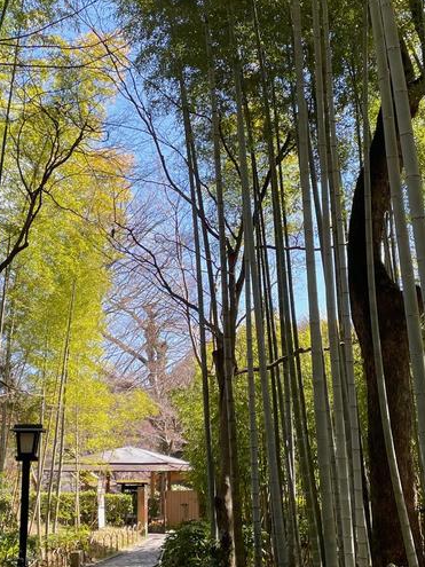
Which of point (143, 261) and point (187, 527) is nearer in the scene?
point (143, 261)

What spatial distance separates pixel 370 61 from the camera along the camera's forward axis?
7.44 meters

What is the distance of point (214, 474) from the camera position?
8.75m

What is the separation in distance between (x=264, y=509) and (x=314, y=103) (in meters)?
4.97

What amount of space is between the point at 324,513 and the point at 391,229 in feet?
13.3

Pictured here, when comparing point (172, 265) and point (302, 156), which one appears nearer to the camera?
point (302, 156)

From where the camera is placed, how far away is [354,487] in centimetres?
588

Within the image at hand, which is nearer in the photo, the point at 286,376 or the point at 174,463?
the point at 286,376

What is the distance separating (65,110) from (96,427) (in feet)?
34.5

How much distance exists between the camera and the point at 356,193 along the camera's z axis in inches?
292

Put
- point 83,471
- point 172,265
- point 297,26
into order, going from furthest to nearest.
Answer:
point 83,471 → point 172,265 → point 297,26

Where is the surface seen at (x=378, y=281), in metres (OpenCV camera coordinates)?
(1.37, -0.03, 7.18)

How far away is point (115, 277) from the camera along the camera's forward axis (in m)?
13.7

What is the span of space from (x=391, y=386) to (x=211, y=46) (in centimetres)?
320

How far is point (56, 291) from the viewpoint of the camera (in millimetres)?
11253

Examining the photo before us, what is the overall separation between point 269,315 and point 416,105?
7.16ft

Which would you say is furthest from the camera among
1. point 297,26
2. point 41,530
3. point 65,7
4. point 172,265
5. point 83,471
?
point 83,471

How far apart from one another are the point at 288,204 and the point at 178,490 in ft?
40.4

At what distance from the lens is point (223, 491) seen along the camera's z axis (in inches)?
285

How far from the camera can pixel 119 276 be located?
13587 millimetres

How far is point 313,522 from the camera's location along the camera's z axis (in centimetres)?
701

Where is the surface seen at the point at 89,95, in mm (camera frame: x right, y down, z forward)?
(-1165, -1787, 7913)

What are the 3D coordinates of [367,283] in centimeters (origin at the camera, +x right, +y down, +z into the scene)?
(125, -1, 706)
